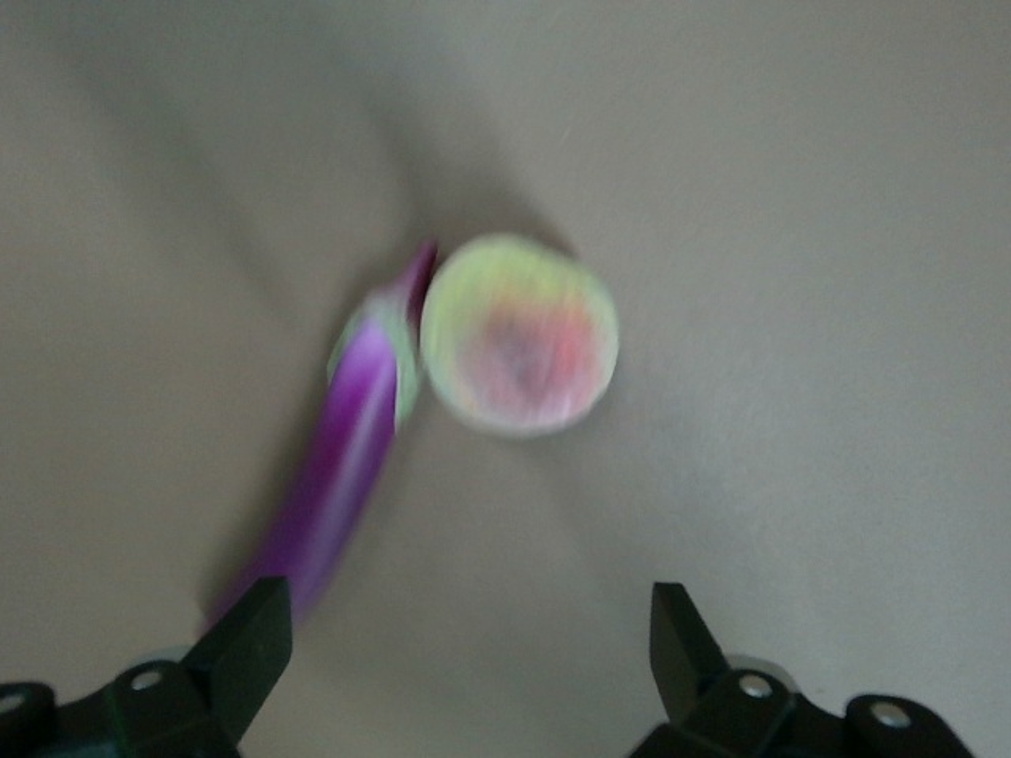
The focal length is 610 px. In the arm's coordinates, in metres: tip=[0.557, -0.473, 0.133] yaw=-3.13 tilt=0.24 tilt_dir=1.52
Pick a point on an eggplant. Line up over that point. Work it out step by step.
Eggplant: at (337, 461)
Where the gripper would land: (492, 423)
Gap right in the image ≈ -0.065 m
Gap up in the image ≈ -0.001 m
Image right, in the arm's axes = (cos(yaw), sin(yaw)) = (cos(-3.13), sin(-3.13)) = (-1.000, -0.012)
Image up, in the arm's axes = (-sin(yaw), cos(yaw)) = (0.012, -1.000)
Move = gap right × image right + gap up × image up = -0.065 × (-1.000, -0.012) + (-0.001) × (0.012, -1.000) = (0.065, 0.002) m
Goal = tip + move = (0.557, -0.473) + (0.065, 0.002) = (0.622, -0.471) m
Length of the move = √(0.065² + 0.002²) = 0.065 m
Lined up before the move (within 0.02 m)? 0.065 ≥ 0.02, so no
